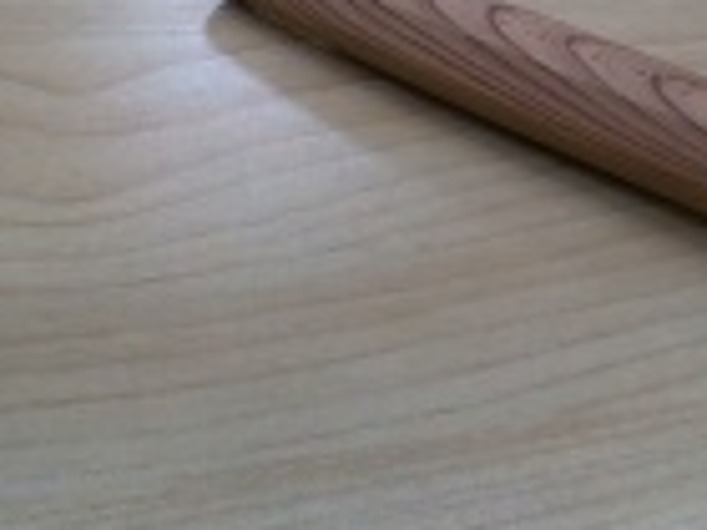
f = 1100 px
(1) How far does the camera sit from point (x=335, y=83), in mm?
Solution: Around 190 mm
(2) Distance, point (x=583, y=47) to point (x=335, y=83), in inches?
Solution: Around 1.7 in
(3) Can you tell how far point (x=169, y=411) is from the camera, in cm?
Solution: Around 14.0 cm
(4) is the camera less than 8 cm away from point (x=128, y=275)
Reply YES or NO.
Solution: NO
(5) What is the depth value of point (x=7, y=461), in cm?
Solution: Around 13.1 cm
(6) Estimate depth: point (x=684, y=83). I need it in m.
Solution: Around 0.174 m
